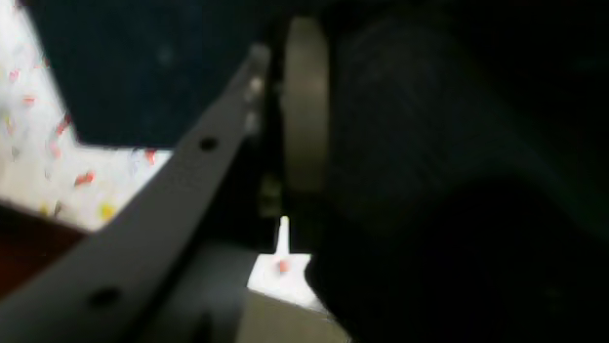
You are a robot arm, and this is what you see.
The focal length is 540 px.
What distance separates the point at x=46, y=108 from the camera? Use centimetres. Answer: 32.4 cm.
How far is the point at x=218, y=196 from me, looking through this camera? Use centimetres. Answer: About 7.6 cm.
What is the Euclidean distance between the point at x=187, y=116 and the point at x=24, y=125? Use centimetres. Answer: 15.3 cm or so.
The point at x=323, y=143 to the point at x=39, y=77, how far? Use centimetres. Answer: Looks like 27.7 cm.
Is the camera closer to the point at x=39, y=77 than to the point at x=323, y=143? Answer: No.
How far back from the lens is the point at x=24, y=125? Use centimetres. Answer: 34.4 cm, roughly.
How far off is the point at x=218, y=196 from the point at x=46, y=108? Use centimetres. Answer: I'd say 28.9 cm.
